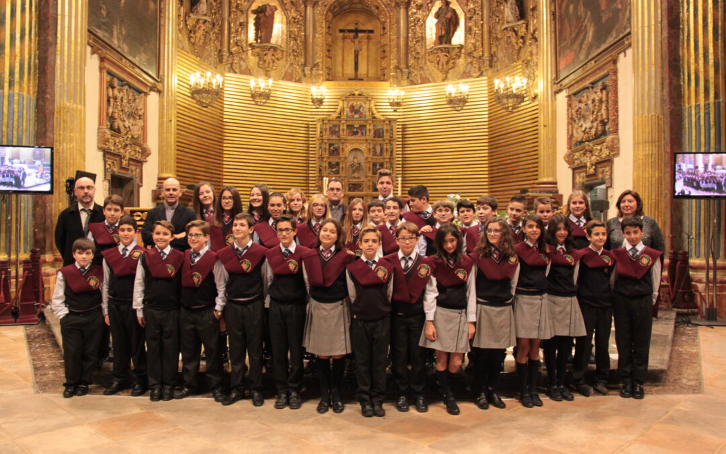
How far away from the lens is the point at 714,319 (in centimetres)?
669

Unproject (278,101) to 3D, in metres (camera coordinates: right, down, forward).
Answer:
(-2.20, -3.27, 14.01)

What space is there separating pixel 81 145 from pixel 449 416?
684 centimetres

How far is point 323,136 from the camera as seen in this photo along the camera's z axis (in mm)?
13805

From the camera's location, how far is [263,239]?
445 centimetres

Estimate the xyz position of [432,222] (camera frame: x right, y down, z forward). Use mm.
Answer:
(615, -42, 4750)

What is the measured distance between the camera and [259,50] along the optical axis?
45.3 ft

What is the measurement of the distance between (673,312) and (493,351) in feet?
13.5

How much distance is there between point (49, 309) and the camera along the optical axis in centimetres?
662

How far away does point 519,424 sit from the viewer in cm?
356

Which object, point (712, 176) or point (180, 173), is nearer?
point (712, 176)

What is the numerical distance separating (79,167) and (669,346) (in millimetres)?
7877

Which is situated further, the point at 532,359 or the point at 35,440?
the point at 532,359

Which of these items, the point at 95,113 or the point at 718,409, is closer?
the point at 718,409

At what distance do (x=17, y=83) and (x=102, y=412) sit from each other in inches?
217

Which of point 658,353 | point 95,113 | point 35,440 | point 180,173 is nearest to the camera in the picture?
point 35,440

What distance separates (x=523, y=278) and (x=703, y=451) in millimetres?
1538

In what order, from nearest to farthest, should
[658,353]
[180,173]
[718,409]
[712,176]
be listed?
1. [718,409]
2. [658,353]
3. [712,176]
4. [180,173]

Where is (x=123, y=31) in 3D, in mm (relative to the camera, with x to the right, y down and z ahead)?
(-4327, -3520, 9711)

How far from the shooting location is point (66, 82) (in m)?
7.74

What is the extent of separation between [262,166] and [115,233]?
942 centimetres

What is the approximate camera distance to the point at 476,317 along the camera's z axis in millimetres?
3977

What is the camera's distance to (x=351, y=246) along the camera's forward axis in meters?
4.31
